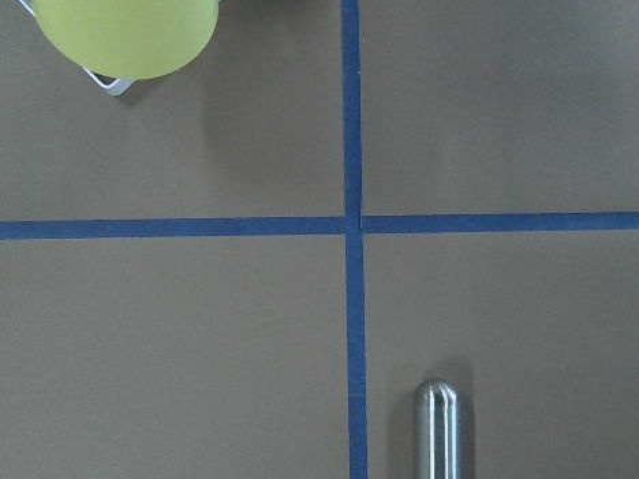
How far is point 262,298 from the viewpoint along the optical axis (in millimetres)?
346

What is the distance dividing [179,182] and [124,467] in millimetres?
157

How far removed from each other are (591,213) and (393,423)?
160 millimetres

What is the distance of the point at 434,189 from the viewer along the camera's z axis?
35.2 centimetres

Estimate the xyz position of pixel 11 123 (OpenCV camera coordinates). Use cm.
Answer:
(-16.7, -6.3, 35.1)

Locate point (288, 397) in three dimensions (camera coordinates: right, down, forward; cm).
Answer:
(-1.7, 8.6, 34.3)

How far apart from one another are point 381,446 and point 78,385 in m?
0.168

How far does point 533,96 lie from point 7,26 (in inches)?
11.45

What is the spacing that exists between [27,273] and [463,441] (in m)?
0.254

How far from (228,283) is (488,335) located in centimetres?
14.5

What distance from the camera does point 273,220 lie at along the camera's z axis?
349 millimetres

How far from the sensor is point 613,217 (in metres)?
0.353

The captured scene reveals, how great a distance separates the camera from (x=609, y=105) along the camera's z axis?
0.357 m

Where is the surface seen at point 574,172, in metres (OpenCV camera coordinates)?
(0.142, -0.037, 0.354)

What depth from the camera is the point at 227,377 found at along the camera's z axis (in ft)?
1.125

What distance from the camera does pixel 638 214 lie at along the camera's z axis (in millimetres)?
353

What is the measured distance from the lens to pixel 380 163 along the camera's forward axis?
35.3cm

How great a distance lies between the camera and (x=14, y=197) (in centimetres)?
34.8
